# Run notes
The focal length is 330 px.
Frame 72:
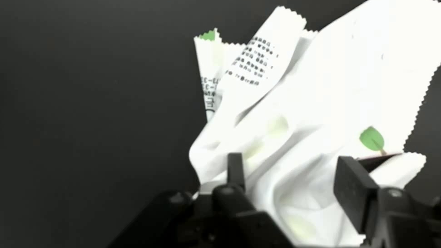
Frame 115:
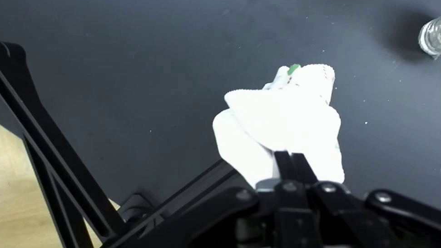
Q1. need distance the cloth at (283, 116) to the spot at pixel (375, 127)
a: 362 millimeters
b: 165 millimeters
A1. a

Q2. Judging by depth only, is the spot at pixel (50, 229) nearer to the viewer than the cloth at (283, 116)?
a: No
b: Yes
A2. a

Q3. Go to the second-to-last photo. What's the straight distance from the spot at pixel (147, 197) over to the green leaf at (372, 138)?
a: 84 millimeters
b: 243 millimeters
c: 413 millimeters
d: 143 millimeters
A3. d

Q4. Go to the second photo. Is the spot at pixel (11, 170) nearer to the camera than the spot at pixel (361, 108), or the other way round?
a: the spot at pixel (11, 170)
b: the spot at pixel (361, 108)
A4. b

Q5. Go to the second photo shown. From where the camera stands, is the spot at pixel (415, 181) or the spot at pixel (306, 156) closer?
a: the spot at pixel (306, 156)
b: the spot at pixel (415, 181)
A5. a

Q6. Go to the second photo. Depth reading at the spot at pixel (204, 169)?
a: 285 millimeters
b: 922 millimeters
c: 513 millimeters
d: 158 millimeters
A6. c

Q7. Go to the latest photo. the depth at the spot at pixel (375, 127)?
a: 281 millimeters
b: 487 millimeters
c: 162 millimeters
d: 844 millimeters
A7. b

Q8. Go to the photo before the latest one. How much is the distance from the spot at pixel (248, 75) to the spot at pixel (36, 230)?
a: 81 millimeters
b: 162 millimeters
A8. b

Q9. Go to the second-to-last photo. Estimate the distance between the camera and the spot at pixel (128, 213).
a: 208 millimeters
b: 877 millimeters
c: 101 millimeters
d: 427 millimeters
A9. a

